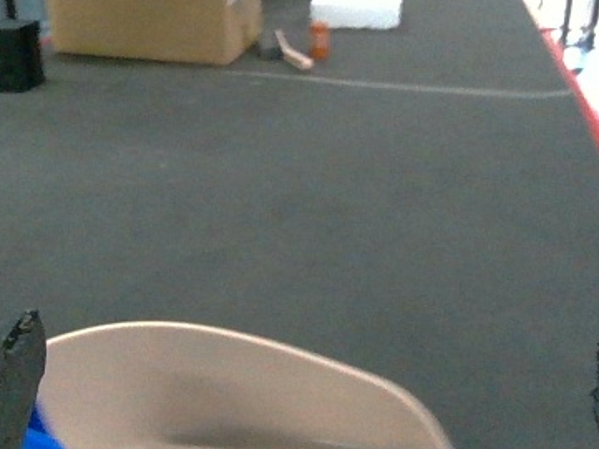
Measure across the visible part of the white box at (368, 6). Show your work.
True size ≈ 25.0 cm
Edges: (311, 5), (400, 8)
Apparent size = √((400 − 311)² + (8 − 5)²) = 89 px
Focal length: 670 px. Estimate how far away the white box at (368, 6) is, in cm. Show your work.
Distance from the camera = focal length × true size ÷ apparent size = 670 × 25.0 ÷ 89 = 188.2 cm
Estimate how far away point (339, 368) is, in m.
0.265
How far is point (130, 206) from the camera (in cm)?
88.6
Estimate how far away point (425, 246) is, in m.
0.789
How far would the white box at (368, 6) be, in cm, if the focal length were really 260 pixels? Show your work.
Distance from the camera = focal length × true size ÷ apparent size = 260 × 25.0 ÷ 89 = 73.0 cm
